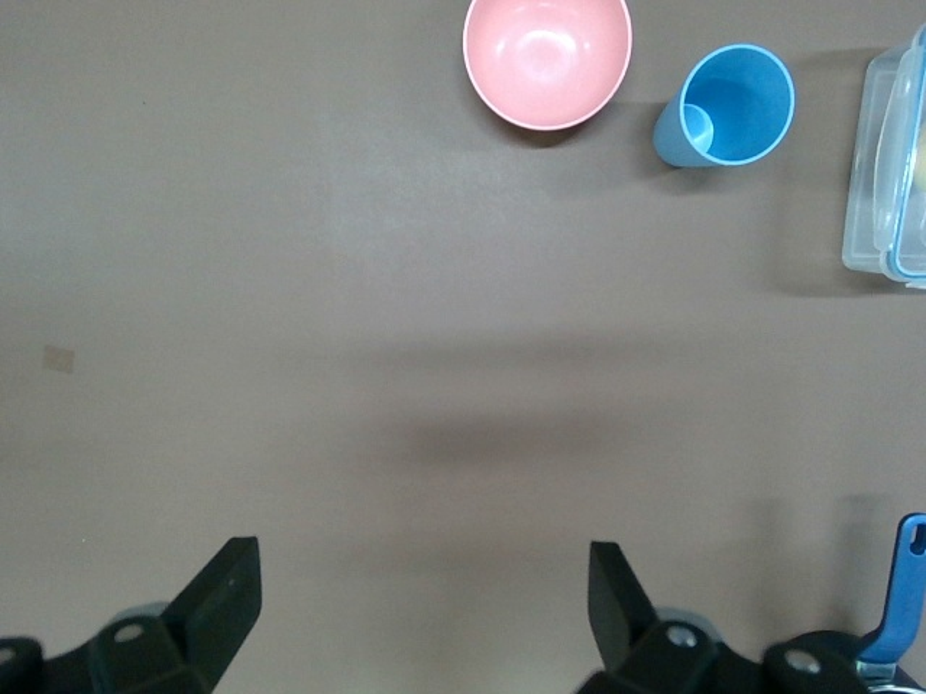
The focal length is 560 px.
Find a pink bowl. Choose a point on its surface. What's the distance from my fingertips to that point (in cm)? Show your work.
Where the fingertips would meet: at (429, 553), depth ≈ 16.4 cm
Pink bowl: at (547, 62), depth ≈ 48.7 cm
Ahead = object depth − fingertip depth = 48.7 − 16.4 = 32.3 cm
Right of the fingertips ≈ 8.2 cm
Down from the fingertips ≈ -31.1 cm
Total distance = √(ahead² + right² + down²) = √(32.3² + 8.2² + (-31.1)²) = 45.6 cm
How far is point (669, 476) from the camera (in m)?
0.562
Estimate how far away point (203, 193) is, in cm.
52.0
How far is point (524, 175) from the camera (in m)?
0.514
